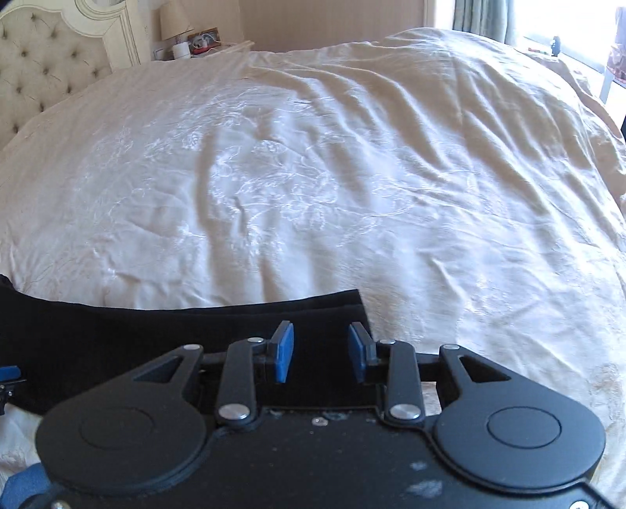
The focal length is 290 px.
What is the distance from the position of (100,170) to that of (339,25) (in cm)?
156.9

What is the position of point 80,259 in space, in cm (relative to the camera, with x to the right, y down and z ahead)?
(-30.8, 0.3, 28.0)

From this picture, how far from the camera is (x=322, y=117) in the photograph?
427 millimetres

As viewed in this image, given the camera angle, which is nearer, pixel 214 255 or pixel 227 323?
pixel 227 323

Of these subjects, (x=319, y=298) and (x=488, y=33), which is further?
(x=488, y=33)

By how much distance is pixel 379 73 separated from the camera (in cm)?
49.2

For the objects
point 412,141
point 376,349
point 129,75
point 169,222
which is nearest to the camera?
point 376,349

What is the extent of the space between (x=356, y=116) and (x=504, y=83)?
0.928ft

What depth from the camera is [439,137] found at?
1.200 feet

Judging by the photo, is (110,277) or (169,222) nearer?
(110,277)

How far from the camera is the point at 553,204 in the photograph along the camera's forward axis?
0.279 meters

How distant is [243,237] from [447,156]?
274 millimetres

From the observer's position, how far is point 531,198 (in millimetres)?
284

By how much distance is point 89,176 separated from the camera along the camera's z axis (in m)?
0.418

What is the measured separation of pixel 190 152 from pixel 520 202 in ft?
1.543

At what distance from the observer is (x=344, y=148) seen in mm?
366

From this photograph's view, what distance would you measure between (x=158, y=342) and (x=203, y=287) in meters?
0.066

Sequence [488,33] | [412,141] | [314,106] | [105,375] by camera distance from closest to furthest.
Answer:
[105,375] → [412,141] → [314,106] → [488,33]

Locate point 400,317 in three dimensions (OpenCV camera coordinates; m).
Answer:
(0.061, 0.047, 0.220)

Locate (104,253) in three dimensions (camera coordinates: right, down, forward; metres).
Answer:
(-0.261, -0.005, 0.282)

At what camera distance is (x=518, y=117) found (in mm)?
354

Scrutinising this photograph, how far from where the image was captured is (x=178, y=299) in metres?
0.238

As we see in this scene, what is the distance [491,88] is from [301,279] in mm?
453
